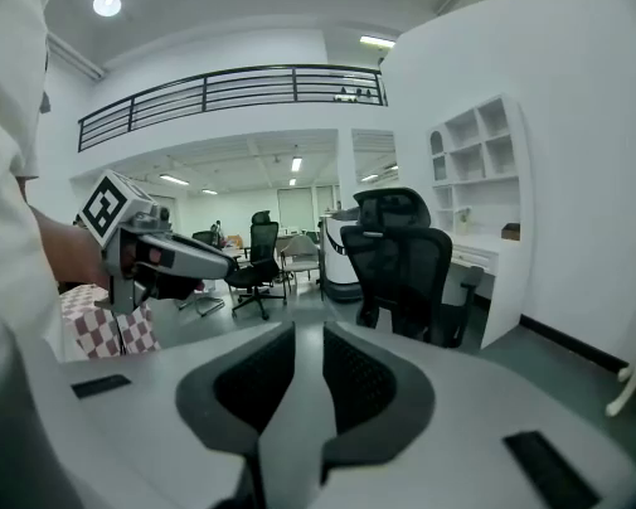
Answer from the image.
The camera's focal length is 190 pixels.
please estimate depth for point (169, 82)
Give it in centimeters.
195.6 cm
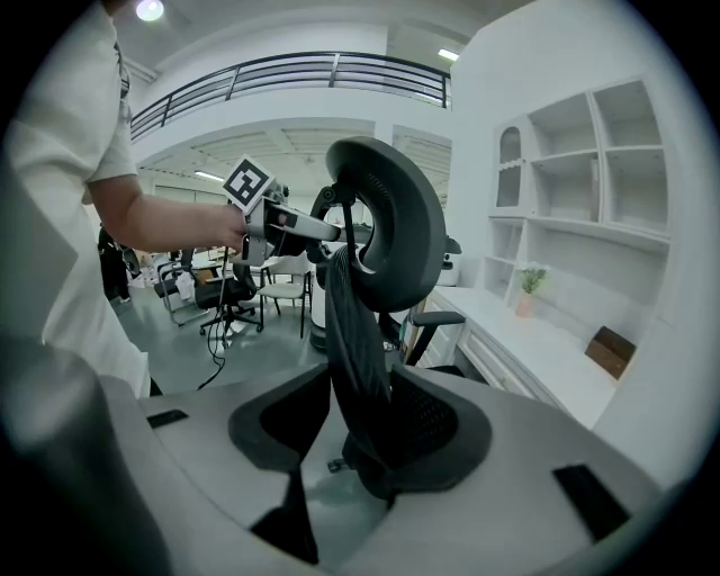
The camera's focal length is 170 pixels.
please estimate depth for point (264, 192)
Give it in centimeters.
20.3 cm
